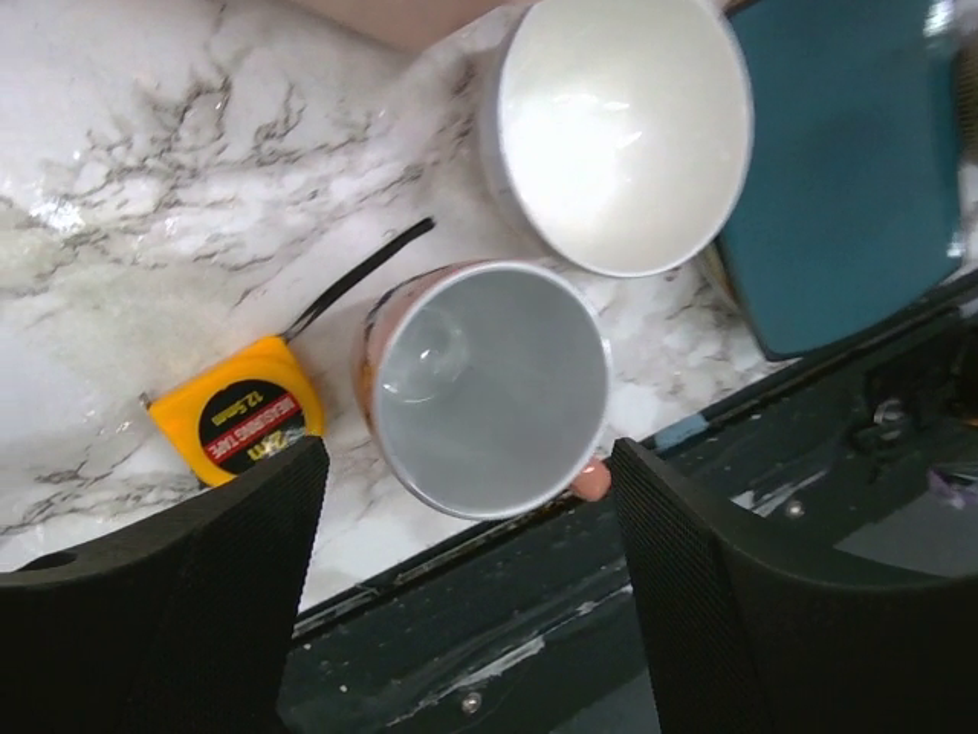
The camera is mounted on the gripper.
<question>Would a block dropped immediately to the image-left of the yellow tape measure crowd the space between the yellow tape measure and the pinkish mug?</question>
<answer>no</answer>
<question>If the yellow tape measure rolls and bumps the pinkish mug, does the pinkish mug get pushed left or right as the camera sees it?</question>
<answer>right</answer>
